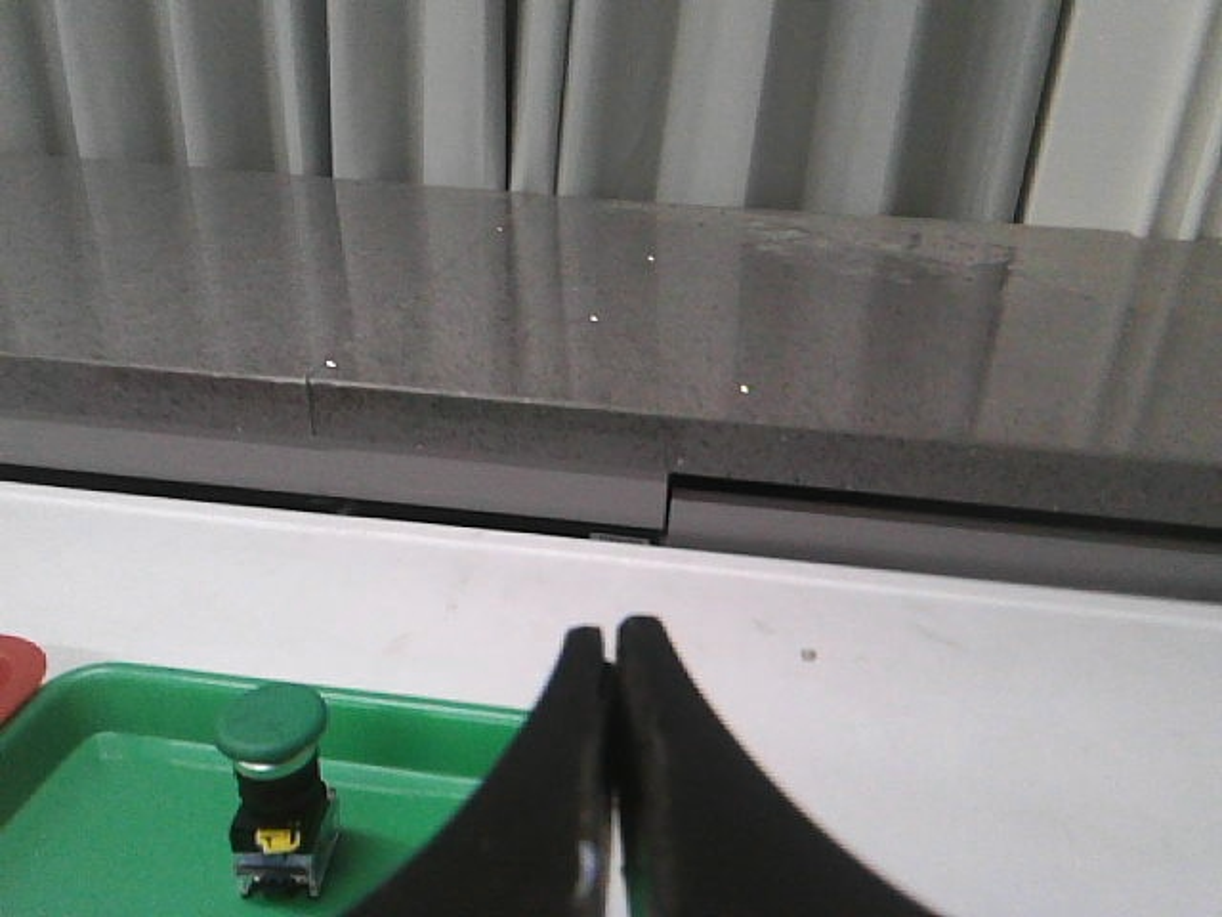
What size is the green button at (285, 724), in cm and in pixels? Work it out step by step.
Real size ≈ 3.7 cm
Edge pixels: (218, 724), (325, 724)
Size in pixels = 325 − 218 = 107 px
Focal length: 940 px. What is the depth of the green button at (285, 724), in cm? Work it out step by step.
Depth = focal length × real size ÷ size in pixels = 940 × 3.7 ÷ 107 = 32.5 cm
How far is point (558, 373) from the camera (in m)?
0.603
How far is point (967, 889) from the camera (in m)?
0.382
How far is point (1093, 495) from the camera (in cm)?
53.7
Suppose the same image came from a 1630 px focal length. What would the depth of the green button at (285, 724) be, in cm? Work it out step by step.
Depth = focal length × real size ÷ size in pixels = 1630 × 3.7 ÷ 107 = 56.4 cm
